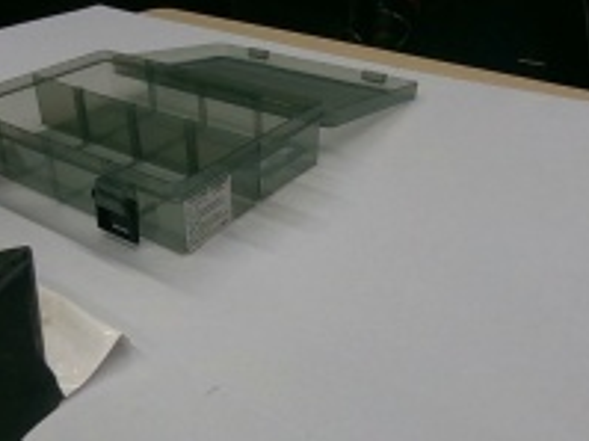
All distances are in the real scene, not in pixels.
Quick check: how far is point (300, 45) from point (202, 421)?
~18.5 inches

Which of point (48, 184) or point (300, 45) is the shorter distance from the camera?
point (48, 184)

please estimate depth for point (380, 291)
~11.7 inches

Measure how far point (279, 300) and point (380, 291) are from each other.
~1.8 inches

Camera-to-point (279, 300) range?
~11.5 inches

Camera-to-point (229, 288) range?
~11.8 inches

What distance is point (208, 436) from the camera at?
~8.9 inches

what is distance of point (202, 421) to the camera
~9.1 inches

